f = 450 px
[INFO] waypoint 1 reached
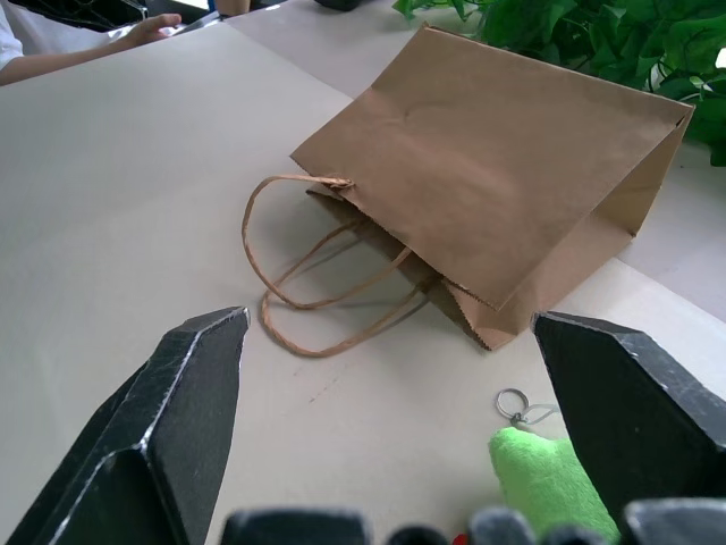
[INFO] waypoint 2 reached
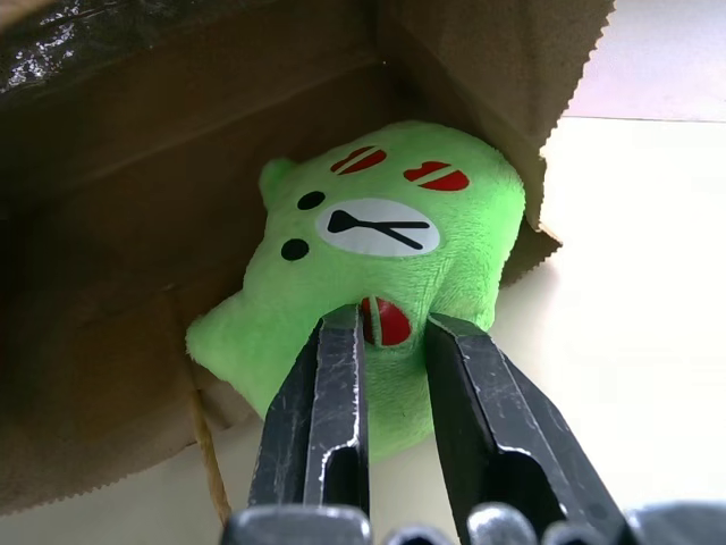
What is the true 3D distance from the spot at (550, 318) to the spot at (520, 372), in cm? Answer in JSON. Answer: {"estimate_cm": 8.6}
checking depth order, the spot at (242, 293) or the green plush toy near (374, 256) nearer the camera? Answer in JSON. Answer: {"estimate": "green plush toy near (374, 256)"}
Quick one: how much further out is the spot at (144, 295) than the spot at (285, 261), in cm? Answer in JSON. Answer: {"estimate_cm": 5.1}
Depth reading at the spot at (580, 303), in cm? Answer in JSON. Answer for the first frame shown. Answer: {"estimate_cm": 25.9}
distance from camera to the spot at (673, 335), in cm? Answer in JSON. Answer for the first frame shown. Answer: {"estimate_cm": 24.4}
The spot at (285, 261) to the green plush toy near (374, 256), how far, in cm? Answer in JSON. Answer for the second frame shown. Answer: {"estimate_cm": 2.6}
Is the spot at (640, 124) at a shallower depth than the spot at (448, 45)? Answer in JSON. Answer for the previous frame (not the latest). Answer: {"estimate": true}
